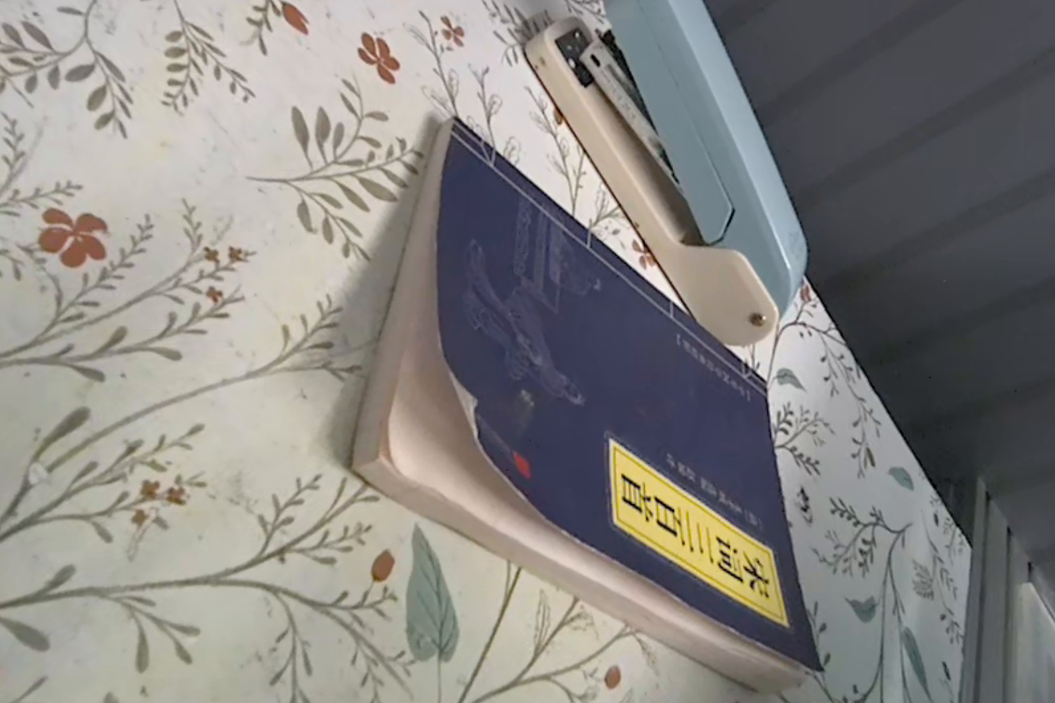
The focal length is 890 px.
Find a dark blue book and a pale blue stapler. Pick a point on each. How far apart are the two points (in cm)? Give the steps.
Dark blue book: pixel (562, 418), depth ≈ 27.3 cm
Pale blue stapler: pixel (641, 81), depth ≈ 35.5 cm
Difference in the image plane ≈ 12.1 cm
Depth difference = 35.5 - 27.3 = 8.2 cm
Total distance = √(difference in the image plane² + depth difference²) = √(12.1² + 8.2²) = 14.6 cm
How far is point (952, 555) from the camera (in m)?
0.511
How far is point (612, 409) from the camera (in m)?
0.297
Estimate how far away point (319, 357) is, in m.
0.238
